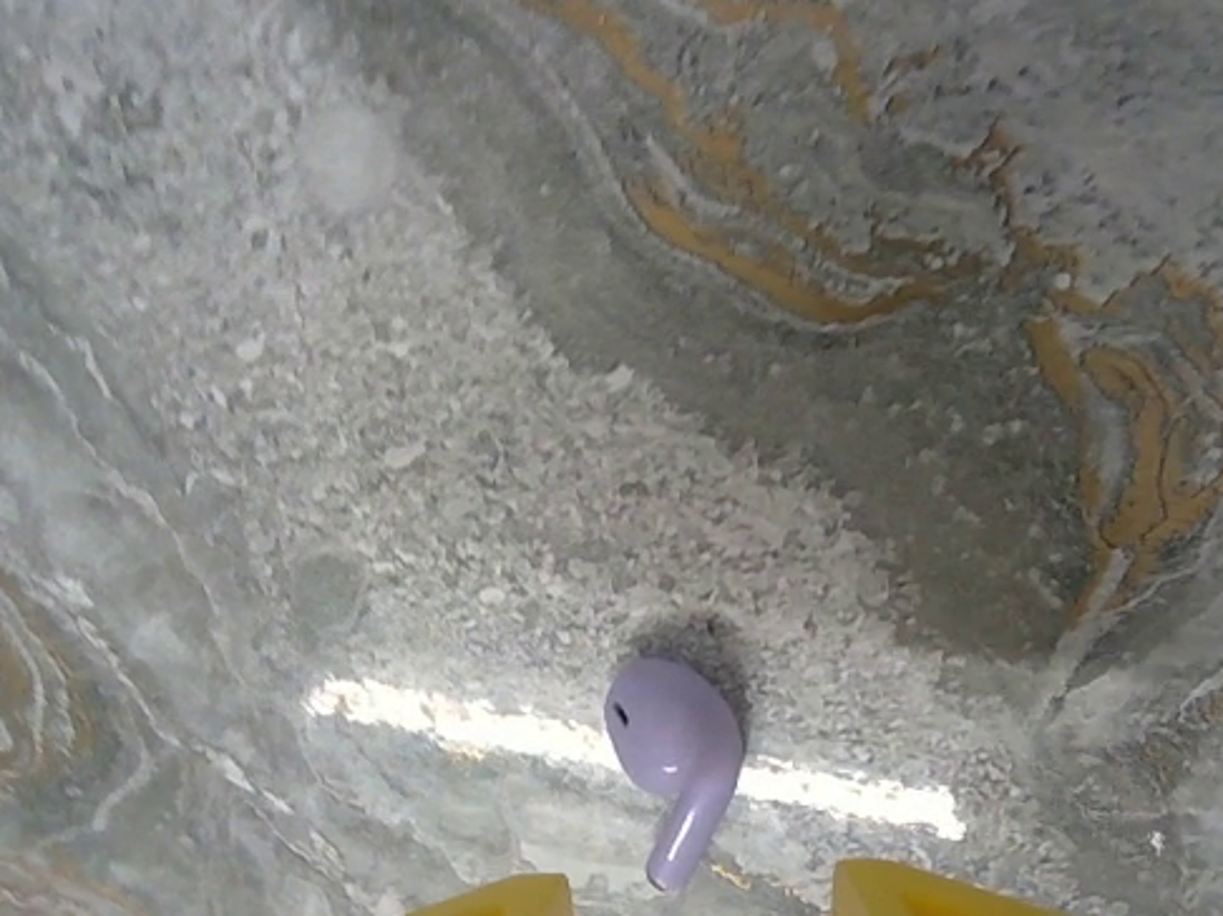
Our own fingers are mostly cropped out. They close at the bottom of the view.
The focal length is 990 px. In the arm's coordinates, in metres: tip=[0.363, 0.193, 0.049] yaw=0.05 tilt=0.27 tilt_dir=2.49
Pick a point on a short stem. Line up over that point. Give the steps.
Short stem: at (690, 834)
Spot straight below the gripper: (749, 762)
Error right in the picture ~ -0.007 m
Error up in the picture ~ -0.010 m
Picture right, in the arm's axes = (cos(yaw), sin(yaw)) = (cos(0.05), sin(0.05)) = (0.999, 0.050)
Picture up, in the arm's axes = (-sin(yaw), cos(yaw)) = (-0.050, 0.999)
Move = error right * picture right + error up * picture up = -0.007 * (0.999, 0.050) + (-0.010) * (-0.050, 0.999) = (-0.006, -0.010) m
New position = tip + move = (0.363, 0.193) + (-0.006, -0.010) = (0.357, 0.183) m
Length of the move = sqrt((-0.006)**2 + (-0.010)**2) = 0.012 m
Already lined up (within 0.02 m)? 0.012 < 0.02, so yes
